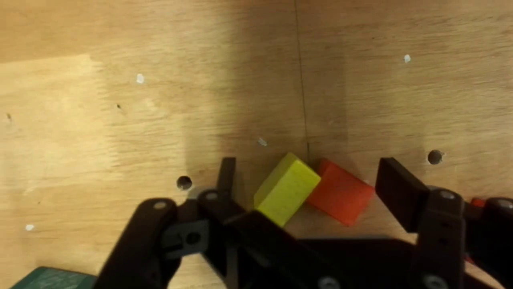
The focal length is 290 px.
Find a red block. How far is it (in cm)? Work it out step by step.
Position in the image: (341, 194)
Edges: (325, 213), (350, 173)
Span in the image = √((350 - 325)² + (213 - 173)²) = 47 px
Real span ≈ 2.7 cm
Depth = focal length × real span / span in the image = 290 × 2.7 / 47 = 16.7 cm
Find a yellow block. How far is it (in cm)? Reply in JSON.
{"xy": [287, 192], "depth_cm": 15.7}
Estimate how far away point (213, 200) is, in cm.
11.3
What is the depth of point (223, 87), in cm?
17.9
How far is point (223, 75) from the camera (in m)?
0.178
